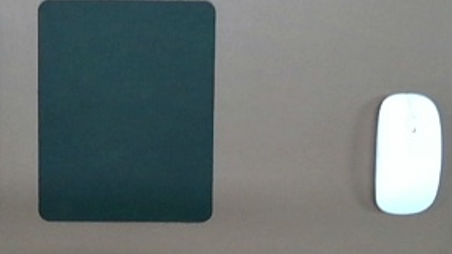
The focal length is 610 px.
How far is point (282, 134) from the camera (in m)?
0.573
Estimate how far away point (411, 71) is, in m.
0.570
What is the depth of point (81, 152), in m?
0.571
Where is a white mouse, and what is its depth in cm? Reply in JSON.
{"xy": [408, 147], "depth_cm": 55.7}
